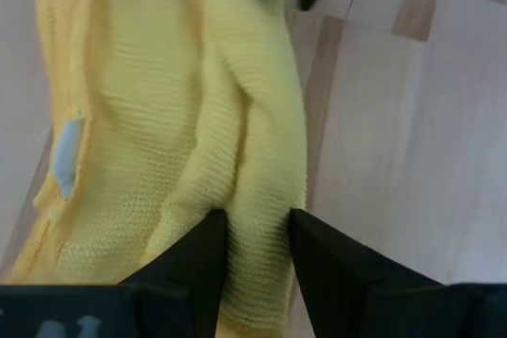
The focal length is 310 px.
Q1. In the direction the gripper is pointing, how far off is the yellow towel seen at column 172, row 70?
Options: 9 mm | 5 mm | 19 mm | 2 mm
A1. 19 mm

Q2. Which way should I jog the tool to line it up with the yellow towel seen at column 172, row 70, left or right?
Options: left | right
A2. left

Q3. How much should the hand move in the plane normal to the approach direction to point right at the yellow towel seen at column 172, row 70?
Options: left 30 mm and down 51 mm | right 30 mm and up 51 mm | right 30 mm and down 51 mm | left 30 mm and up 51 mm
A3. left 30 mm and up 51 mm

